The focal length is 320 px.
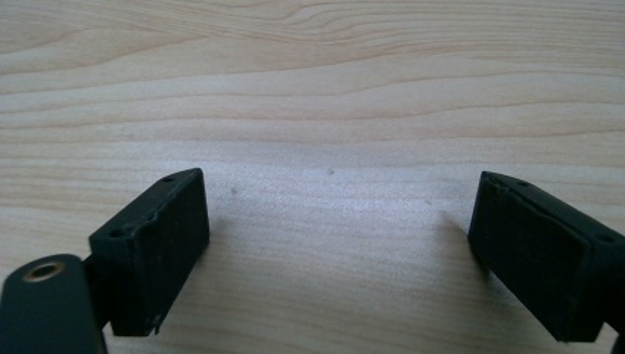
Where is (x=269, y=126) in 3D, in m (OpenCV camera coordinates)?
(-0.016, -0.019, 0.119)

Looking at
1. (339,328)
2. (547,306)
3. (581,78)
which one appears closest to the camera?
(547,306)

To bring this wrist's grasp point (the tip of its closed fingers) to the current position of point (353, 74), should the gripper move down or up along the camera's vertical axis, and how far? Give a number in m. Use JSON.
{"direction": "up", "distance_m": 0.048}

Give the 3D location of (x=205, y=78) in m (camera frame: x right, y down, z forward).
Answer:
(-0.043, -0.040, 0.129)

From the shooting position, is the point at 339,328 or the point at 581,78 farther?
the point at 581,78

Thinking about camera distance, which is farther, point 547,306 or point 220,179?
point 220,179

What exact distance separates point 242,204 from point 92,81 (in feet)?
0.278

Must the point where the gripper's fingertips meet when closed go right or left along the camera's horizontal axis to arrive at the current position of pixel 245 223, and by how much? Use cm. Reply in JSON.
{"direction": "left", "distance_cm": 3.0}

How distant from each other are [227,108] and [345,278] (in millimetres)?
76

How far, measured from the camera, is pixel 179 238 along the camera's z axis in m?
0.074

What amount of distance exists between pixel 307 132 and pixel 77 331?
8.8 cm

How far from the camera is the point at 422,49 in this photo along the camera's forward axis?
0.451 feet

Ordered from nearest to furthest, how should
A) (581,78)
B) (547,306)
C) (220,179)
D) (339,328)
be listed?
(547,306) → (339,328) → (220,179) → (581,78)

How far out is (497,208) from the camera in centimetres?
7.8

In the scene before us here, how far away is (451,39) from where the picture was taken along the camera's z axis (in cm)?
14.1

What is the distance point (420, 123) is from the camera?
12.0 centimetres

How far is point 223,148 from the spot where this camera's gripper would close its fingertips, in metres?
0.044

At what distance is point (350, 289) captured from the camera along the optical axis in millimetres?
93

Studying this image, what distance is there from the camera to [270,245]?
9.9 centimetres

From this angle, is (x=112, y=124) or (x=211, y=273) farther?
(x=112, y=124)

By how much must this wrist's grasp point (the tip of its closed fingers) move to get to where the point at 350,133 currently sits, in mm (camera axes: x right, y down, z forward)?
(5, -22, 5)

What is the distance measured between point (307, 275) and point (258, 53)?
9.3cm

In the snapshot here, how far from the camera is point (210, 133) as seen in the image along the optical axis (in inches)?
4.62

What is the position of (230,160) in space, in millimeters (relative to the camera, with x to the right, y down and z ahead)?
(-28, -6, 112)

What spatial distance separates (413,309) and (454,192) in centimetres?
4.1

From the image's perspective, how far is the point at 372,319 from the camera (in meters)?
0.089

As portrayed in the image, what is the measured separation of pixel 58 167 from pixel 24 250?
1.14 inches
